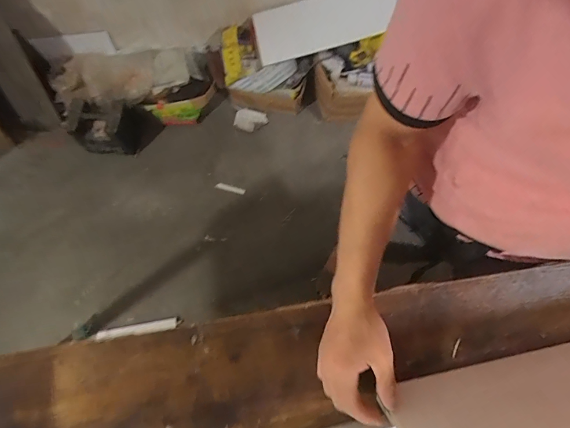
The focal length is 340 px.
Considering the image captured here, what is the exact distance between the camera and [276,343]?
462 millimetres

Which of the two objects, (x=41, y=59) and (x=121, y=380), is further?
(x=41, y=59)

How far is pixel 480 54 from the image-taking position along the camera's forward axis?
0.780 feet

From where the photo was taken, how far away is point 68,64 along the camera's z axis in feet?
4.564

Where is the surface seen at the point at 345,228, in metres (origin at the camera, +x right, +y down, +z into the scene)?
(0.077, 0.018, 0.430)

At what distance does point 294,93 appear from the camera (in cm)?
141.1

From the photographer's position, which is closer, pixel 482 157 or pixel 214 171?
pixel 482 157

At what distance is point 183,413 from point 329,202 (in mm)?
1152

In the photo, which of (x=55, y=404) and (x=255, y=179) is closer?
(x=55, y=404)

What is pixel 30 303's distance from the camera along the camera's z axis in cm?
118.8

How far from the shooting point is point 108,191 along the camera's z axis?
145.1 cm

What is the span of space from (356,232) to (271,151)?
1097 millimetres

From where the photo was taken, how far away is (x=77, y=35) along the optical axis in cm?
113.5

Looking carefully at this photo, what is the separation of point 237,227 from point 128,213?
1.833 feet

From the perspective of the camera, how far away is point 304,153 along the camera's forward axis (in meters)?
1.505

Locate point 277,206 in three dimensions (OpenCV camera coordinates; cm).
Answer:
(-3.3, -3.1, 142.0)

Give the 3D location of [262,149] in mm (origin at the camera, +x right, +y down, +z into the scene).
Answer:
(-98, -275, 1450)

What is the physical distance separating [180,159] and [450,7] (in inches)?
58.90

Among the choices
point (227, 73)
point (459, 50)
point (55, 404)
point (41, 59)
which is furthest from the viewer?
point (227, 73)

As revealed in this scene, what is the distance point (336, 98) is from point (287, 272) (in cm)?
74.0

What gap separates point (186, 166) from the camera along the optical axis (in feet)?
5.359

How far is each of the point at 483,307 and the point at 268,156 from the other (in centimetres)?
110.1

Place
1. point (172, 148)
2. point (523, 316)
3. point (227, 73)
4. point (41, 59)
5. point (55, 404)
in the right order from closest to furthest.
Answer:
point (55, 404) < point (523, 316) < point (41, 59) < point (227, 73) < point (172, 148)
